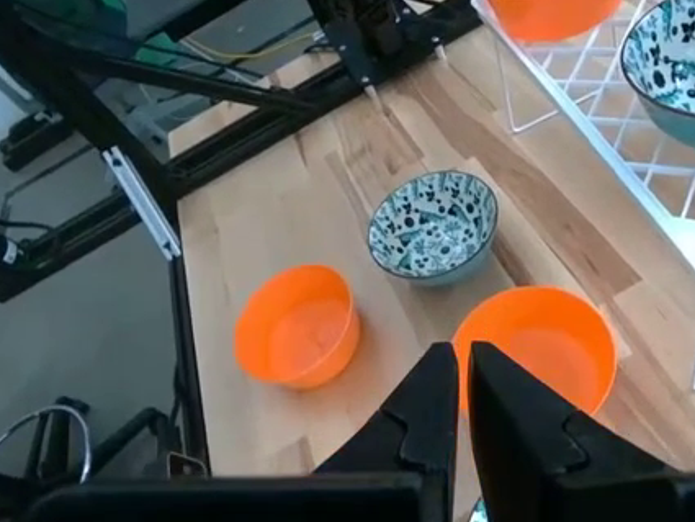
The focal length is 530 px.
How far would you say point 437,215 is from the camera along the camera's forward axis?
52.1cm

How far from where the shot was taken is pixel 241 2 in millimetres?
1079

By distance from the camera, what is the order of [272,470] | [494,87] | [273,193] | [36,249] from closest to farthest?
[272,470], [494,87], [273,193], [36,249]

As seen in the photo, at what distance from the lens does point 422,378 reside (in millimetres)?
85

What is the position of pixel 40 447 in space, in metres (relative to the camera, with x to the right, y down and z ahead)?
(-0.923, 0.567, 1.711)

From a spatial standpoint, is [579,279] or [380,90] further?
[380,90]

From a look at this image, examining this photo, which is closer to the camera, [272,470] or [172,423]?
[272,470]

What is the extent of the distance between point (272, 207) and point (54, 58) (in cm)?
27.9

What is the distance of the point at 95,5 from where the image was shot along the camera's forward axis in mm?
2628

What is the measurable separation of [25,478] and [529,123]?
5.812 feet

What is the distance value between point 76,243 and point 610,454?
0.850 metres

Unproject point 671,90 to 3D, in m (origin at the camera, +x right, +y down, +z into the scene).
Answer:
(0.187, -0.099, 0.288)

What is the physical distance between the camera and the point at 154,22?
1067 millimetres

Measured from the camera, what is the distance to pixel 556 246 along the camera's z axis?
462 millimetres

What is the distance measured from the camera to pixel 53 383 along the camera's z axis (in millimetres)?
2077

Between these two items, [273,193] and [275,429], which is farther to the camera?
[273,193]

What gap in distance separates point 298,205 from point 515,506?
601 mm

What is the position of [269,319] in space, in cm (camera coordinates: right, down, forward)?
(-7.5, 5.8, 53.4)

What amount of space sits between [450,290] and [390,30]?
0.399m

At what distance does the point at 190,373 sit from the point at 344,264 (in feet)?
0.640

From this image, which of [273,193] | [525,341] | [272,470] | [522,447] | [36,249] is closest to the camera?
[522,447]

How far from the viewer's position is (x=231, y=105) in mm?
863

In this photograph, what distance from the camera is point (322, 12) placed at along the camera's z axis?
74.1cm
